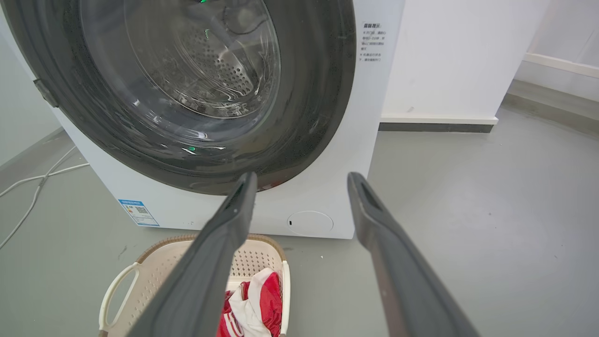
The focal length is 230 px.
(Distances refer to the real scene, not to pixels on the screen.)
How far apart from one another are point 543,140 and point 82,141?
158.3cm

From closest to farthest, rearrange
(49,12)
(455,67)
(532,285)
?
1. (49,12)
2. (532,285)
3. (455,67)

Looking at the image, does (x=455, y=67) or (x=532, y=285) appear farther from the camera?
(x=455, y=67)

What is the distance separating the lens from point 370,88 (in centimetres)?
34.1

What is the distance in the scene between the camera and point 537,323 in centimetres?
44.7

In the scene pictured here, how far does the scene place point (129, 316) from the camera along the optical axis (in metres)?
0.41

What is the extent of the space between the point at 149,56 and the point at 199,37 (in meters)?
0.10

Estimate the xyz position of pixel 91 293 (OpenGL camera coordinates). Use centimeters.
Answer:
(-51.3, -32.0, -54.6)

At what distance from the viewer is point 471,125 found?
0.98 m

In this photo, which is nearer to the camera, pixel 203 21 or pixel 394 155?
pixel 203 21

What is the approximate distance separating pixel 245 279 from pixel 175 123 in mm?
385

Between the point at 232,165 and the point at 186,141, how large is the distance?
97 mm

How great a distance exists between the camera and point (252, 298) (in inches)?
17.92

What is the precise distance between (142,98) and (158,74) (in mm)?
53

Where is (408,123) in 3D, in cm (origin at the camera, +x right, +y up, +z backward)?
(49.7, 18.8, -101.7)

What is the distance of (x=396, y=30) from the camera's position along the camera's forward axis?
0.954 feet

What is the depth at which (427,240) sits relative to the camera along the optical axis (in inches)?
24.32

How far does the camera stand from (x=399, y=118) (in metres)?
1.00

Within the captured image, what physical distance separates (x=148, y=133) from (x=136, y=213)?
0.32 m

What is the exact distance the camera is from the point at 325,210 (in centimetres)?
53.8

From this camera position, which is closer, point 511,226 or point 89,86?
point 89,86

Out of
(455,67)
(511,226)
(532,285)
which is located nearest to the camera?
(532,285)

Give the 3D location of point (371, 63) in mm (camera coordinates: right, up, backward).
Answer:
(104, 144, -319)
